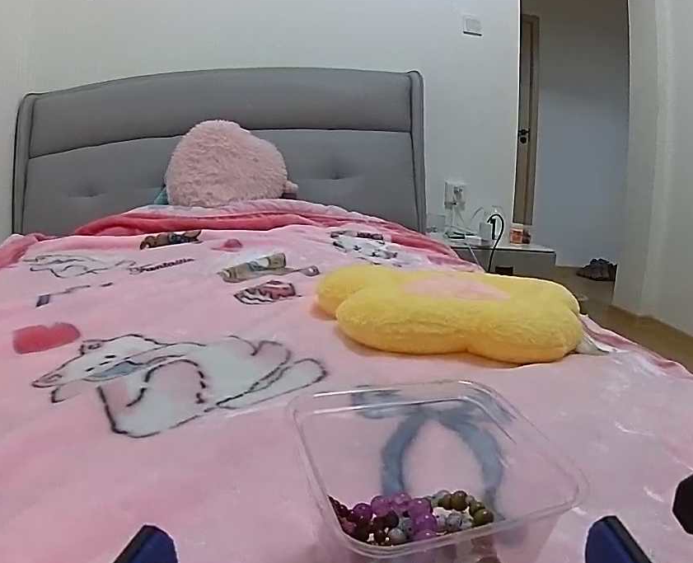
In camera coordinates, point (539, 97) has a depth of 3.50 meters.
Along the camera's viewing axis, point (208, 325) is 0.57 meters out.
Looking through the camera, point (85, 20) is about 1.69 meters away.
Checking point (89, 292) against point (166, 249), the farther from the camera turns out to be point (166, 249).
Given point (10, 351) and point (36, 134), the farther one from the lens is point (36, 134).
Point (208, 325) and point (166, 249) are 0.73 meters apart.
